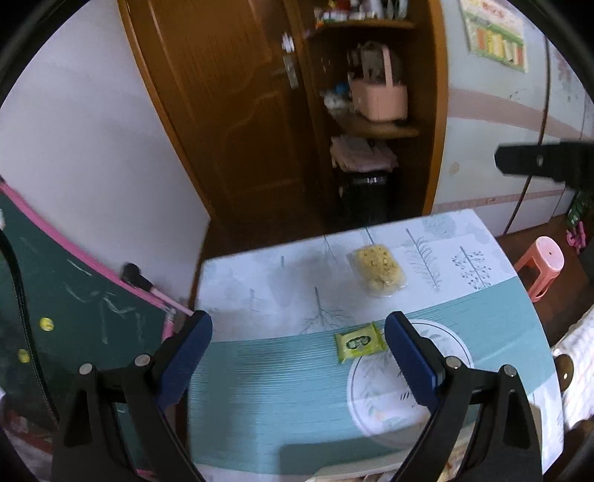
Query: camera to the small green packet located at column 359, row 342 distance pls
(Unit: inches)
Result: 12.0
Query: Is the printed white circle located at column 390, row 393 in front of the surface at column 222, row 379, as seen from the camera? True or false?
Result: True
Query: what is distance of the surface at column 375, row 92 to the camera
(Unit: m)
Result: 0.641
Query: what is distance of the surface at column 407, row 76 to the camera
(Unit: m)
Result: 0.577
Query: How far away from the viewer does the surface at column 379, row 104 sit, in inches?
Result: 26.6
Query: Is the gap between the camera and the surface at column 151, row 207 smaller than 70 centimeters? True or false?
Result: False
